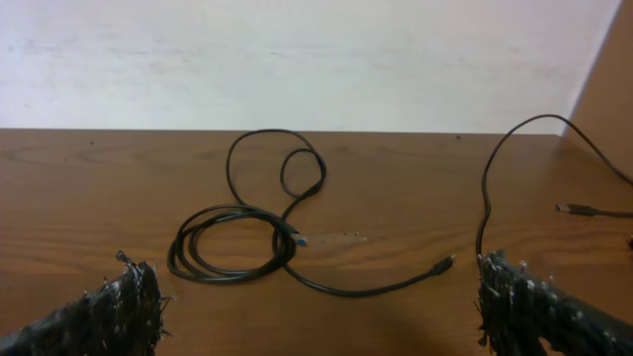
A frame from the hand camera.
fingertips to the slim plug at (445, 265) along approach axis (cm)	18.7
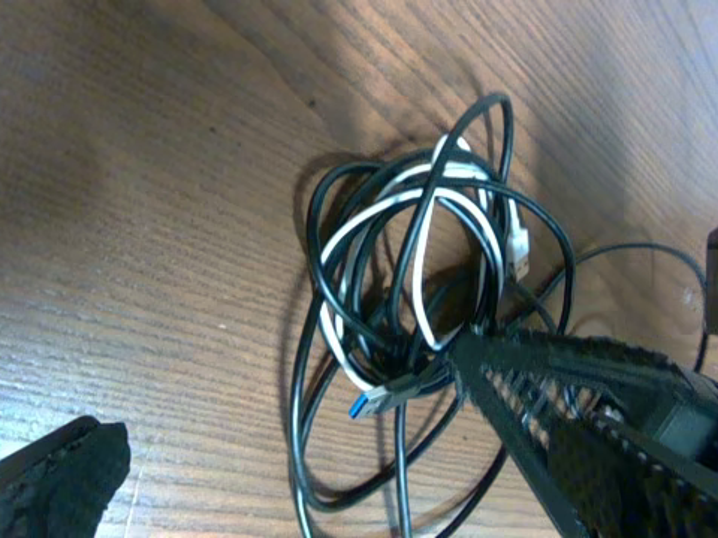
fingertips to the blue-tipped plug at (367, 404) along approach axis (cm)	9.0
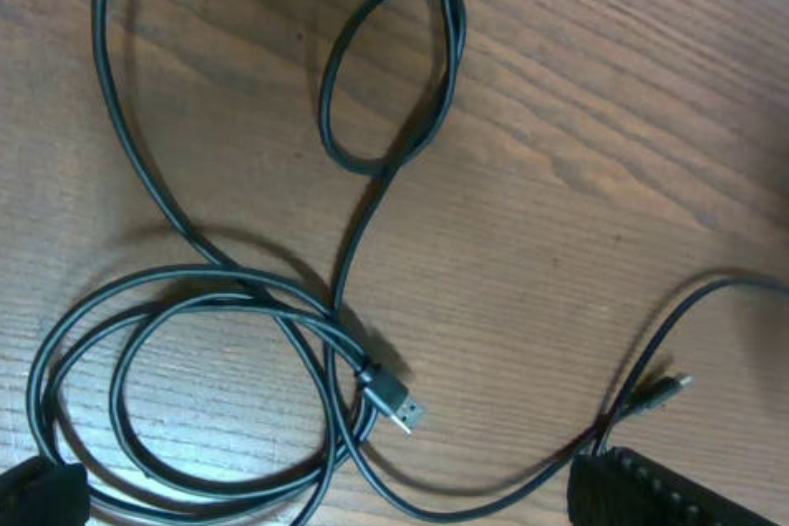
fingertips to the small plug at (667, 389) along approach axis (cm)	16.3
